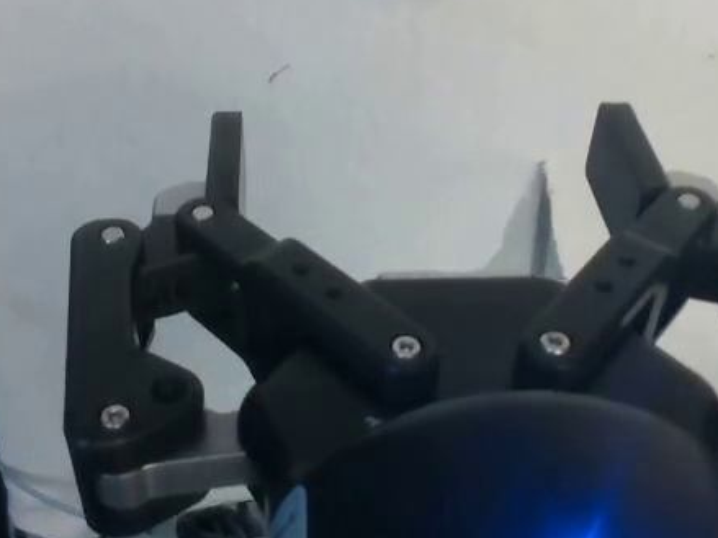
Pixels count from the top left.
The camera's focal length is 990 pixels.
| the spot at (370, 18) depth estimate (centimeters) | 52.0 |
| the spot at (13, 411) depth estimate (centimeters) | 70.6 |
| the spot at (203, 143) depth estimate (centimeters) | 56.8 |
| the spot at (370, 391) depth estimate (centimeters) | 13.7 |
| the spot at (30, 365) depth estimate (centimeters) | 67.9 |
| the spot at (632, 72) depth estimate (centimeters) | 53.6 |
